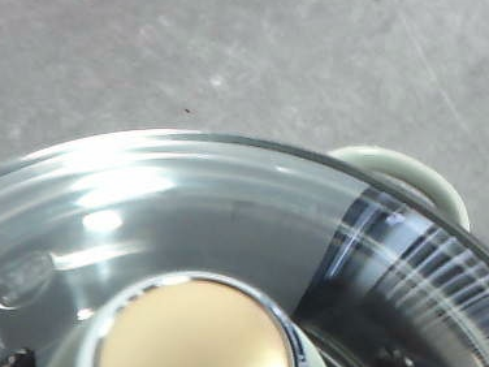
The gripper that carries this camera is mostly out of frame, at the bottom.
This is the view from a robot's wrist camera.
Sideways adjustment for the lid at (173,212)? Left by 0.5 inches
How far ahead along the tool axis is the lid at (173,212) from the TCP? About 4.1 inches
